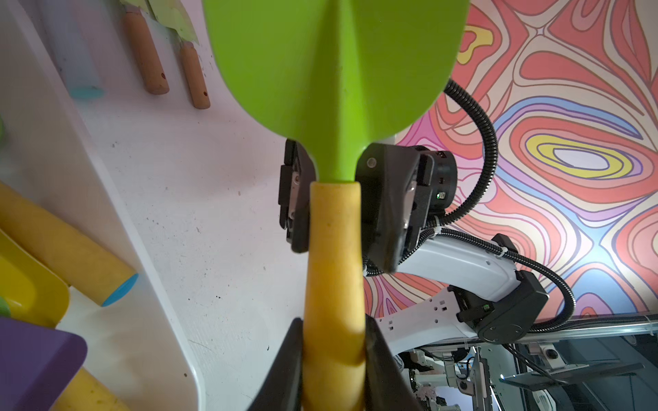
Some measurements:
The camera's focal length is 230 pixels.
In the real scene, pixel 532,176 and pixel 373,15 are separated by 73.7 centimeters, point to point.
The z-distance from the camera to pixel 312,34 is 6.8 centimeters.
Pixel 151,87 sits 27.0 centimeters from the camera.
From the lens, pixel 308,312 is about 7.6 centimeters away.
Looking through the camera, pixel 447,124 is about 61.8 centimeters away.
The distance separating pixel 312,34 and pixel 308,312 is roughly 8.1 centimeters.
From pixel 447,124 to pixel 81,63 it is 68.5 centimeters.
